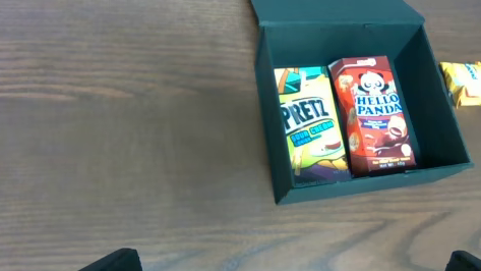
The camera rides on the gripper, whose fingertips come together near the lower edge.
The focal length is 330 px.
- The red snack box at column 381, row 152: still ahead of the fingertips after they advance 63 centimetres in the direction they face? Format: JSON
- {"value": false}
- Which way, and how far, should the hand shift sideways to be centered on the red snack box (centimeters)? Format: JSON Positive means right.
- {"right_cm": 10.0}
